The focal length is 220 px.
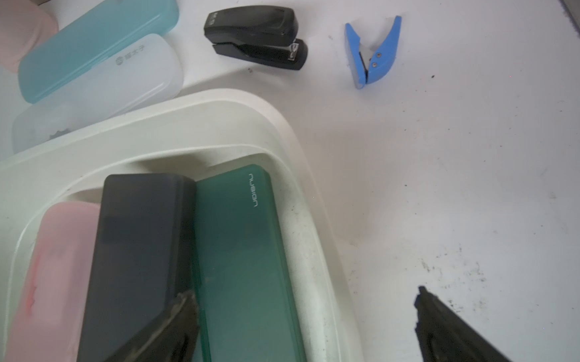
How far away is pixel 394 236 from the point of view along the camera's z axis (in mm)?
189

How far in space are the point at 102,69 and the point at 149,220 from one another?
211 millimetres

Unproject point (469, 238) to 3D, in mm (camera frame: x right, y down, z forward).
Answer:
(148, 44, 177)

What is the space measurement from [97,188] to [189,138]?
0.127 metres

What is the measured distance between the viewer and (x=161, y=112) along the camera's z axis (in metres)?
0.167

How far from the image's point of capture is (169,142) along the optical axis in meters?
0.198

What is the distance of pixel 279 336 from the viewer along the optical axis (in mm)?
175

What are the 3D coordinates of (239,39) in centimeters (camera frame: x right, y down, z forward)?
(-4.9, -13.1, 22.1)

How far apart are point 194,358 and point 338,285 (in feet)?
0.474

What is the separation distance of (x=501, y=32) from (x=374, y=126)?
144 mm

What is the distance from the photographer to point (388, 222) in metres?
0.192

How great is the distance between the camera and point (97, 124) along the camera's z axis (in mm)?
180

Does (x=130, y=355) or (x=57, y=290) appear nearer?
(x=130, y=355)

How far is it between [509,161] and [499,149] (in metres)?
0.012

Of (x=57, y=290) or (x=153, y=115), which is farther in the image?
(x=57, y=290)

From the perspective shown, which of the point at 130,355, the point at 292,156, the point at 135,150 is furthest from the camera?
the point at 135,150

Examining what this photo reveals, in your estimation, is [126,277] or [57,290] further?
[57,290]

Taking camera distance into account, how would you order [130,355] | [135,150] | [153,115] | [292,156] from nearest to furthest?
[130,355] < [292,156] < [153,115] < [135,150]

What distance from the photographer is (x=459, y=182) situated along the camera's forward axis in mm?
184

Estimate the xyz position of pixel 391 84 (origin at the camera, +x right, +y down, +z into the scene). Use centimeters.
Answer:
(9.9, -8.7, 21.0)

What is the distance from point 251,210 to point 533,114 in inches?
10.00

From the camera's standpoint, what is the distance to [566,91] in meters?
0.177

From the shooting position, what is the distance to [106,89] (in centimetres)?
27.2
